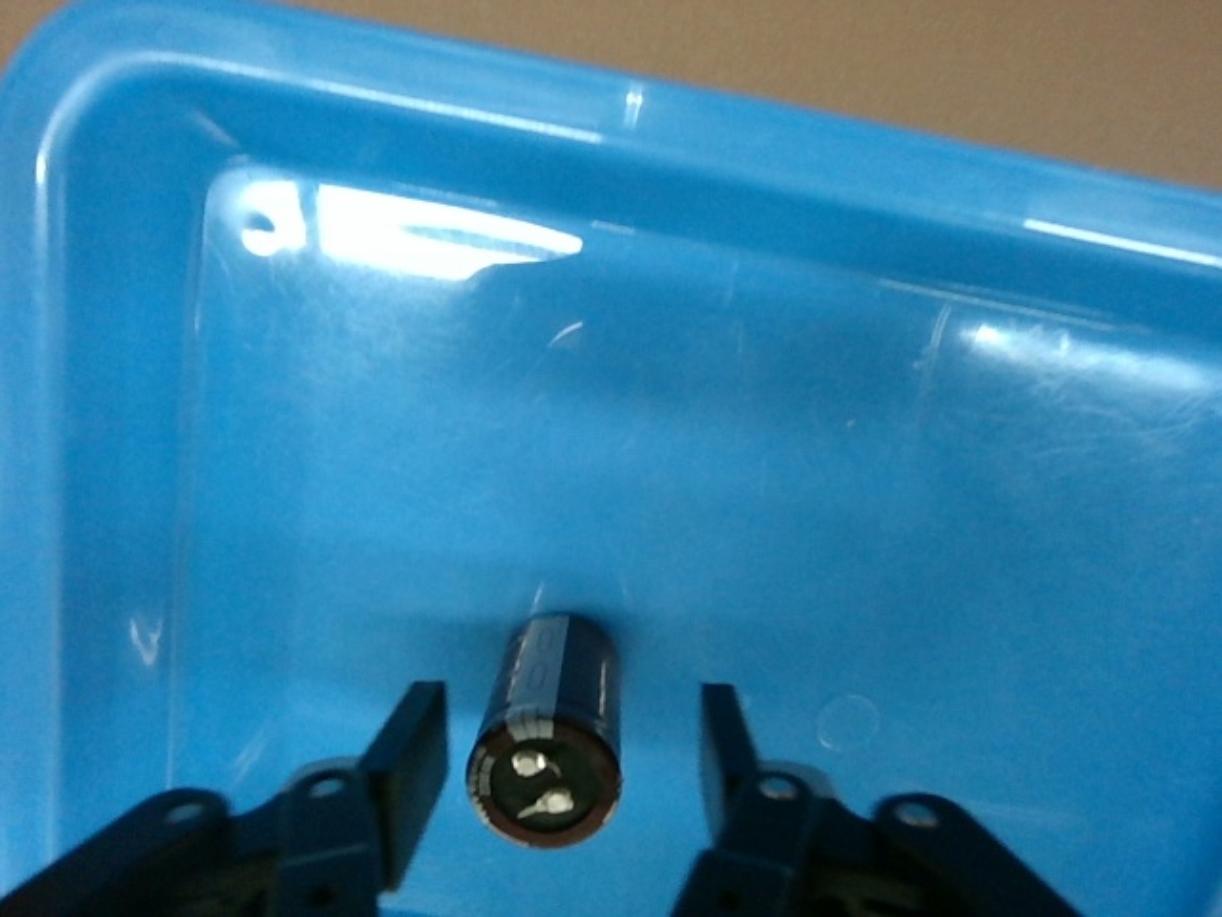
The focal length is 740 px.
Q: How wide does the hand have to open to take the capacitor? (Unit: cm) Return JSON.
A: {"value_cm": 3}
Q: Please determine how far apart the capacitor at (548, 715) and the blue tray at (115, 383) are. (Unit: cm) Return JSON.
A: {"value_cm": 11}
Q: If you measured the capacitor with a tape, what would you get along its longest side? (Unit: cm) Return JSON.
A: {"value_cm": 5}
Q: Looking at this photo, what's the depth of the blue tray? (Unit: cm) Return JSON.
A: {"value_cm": 15}
